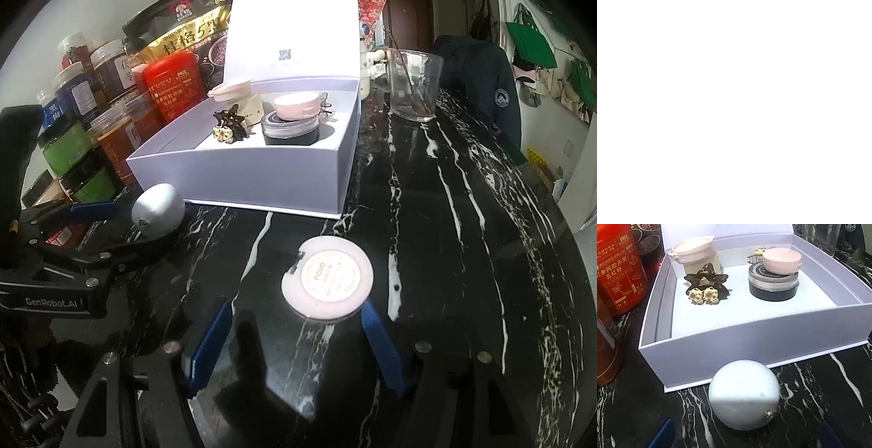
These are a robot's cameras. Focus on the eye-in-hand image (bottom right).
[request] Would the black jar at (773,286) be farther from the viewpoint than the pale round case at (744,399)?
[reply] yes
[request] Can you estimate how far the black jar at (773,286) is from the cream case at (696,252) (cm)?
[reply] 10.8 centimetres
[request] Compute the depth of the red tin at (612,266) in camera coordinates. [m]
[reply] 0.211 metres
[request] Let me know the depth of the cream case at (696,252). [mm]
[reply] 221 millimetres
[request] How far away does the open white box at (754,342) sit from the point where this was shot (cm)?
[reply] 14.2 centimetres
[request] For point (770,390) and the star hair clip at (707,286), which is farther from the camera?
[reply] the star hair clip at (707,286)
